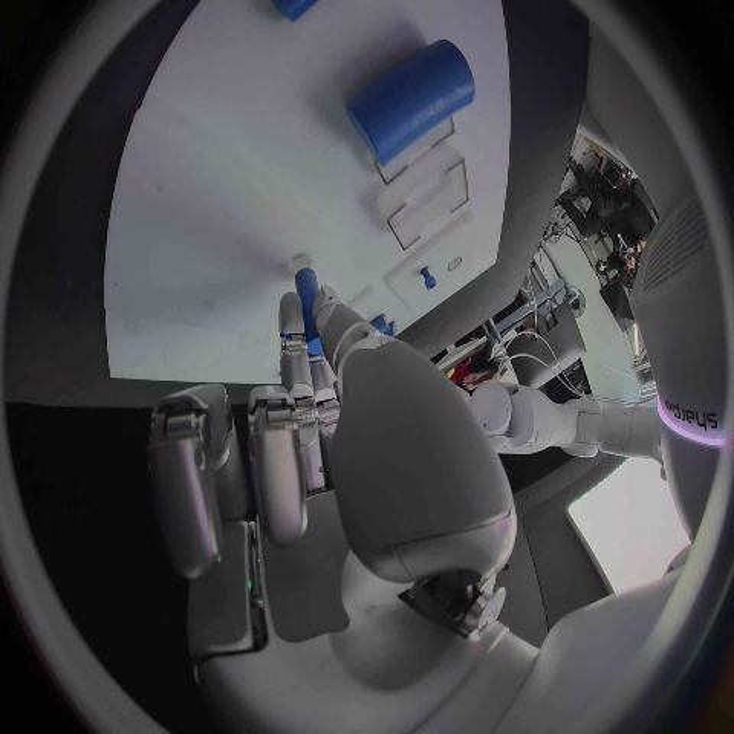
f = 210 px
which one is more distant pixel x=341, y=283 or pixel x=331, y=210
pixel x=341, y=283
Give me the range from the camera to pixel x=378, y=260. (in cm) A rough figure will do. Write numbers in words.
nineteen centimetres
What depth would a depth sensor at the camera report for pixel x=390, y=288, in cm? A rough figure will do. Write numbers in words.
twenty-four centimetres
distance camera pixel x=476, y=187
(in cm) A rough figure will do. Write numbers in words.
fifteen centimetres
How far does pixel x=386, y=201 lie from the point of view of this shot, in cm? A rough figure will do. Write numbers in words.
thirteen centimetres
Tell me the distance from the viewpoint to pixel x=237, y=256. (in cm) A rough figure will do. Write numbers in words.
eleven centimetres
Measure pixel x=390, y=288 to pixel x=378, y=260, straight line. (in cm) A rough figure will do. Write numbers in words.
five centimetres
